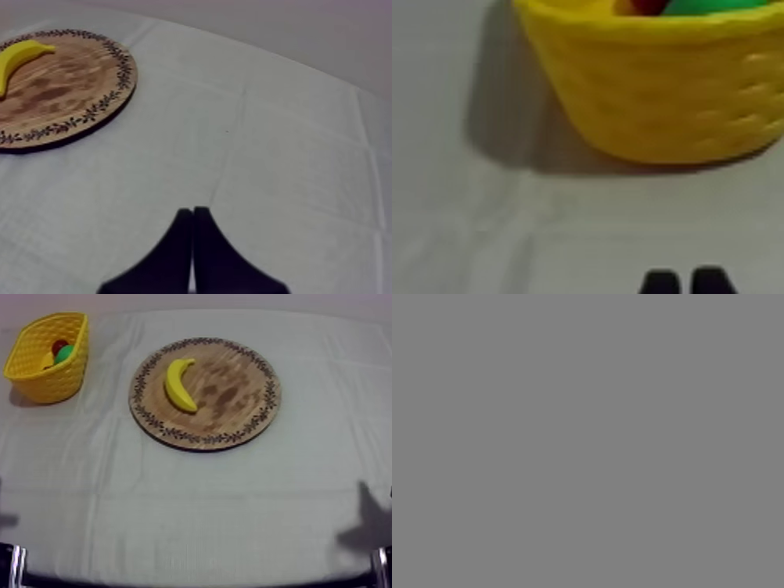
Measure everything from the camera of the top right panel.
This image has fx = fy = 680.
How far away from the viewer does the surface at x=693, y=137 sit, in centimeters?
The range from the camera to the surface at x=693, y=137 is 36.4 centimeters.

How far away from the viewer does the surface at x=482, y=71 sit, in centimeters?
The range from the camera to the surface at x=482, y=71 is 48.8 centimeters.

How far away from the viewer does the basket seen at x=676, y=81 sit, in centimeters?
The range from the camera to the basket seen at x=676, y=81 is 33.1 centimeters.

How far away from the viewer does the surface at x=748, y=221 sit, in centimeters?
The range from the camera to the surface at x=748, y=221 is 35.4 centimeters.

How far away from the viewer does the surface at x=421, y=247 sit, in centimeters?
The range from the camera to the surface at x=421, y=247 is 36.9 centimeters.

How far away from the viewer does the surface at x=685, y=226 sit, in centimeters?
The range from the camera to the surface at x=685, y=226 is 35.9 centimeters.

